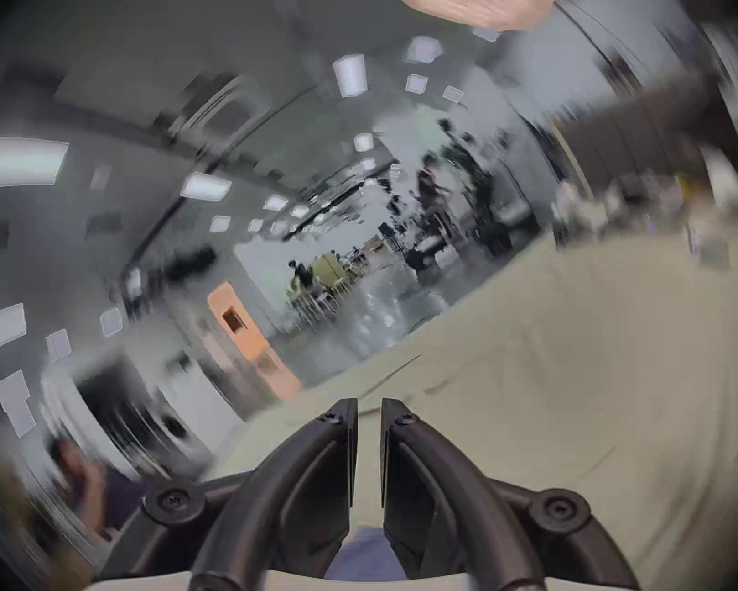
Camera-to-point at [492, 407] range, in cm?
about 41 cm

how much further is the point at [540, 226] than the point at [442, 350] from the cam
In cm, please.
about 166 cm

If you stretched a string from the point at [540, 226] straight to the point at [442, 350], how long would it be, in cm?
about 254 cm

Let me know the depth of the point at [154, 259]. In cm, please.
about 544 cm

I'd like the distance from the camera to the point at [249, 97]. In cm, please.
about 235 cm

